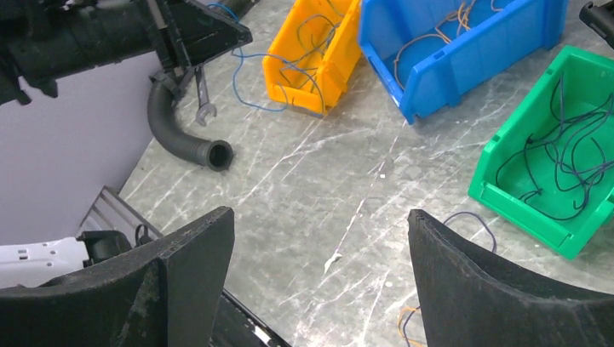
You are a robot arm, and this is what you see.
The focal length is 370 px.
Along the viewing direction, how far away is pixel <467, 3> (cm)?
51.5
Compute the depth of pixel <185, 128> in camera coordinates. In cm, please.
75.2
Need depth of pixel <509, 300> from the camera. In cm, please.
6.0
Checking: how far is pixel <323, 180> from my camera right now (cm)?
54.7
Please give distance of pixel <155, 304> from pixel <509, 300>. In cm, please.
7.4
checking depth order, pixel <570, 103> or pixel <155, 304> nearer the camera?
pixel <155, 304>
